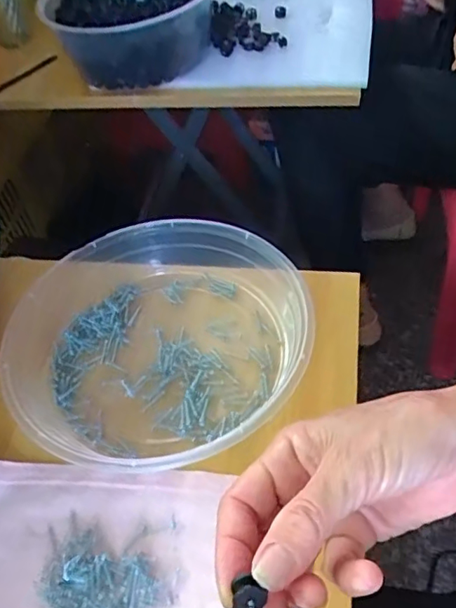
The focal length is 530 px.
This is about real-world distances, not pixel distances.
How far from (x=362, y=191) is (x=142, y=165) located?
43.5 cm

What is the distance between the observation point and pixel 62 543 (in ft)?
0.983

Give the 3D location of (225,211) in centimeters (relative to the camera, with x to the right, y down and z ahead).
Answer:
(-0.5, -18.6, 109.9)

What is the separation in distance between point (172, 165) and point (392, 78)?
450 millimetres

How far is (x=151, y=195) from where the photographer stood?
1.125m

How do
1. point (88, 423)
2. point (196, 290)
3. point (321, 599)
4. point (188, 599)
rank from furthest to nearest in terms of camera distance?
point (196, 290)
point (88, 423)
point (188, 599)
point (321, 599)

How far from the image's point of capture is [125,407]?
1.166 ft

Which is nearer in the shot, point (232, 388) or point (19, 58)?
point (232, 388)

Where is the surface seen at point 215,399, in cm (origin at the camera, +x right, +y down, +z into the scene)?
(-0.8, 6.5, 35.5)

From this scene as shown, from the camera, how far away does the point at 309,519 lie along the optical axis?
0.201m

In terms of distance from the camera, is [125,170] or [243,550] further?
[125,170]

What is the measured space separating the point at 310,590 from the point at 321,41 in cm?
74.1

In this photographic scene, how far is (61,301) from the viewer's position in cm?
40.3

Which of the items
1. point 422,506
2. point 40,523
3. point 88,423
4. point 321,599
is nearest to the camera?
point 321,599

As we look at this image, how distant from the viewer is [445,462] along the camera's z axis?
22.5cm

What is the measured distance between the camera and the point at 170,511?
0.307 metres

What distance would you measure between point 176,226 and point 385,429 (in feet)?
0.825

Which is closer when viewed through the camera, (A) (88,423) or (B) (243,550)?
(B) (243,550)

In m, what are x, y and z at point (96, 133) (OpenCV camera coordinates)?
(-0.241, -0.310, 1.006)

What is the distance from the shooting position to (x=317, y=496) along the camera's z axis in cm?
20.7

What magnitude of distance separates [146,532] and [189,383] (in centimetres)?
10.2

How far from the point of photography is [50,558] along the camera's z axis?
29.4 centimetres

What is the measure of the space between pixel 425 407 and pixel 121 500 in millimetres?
187
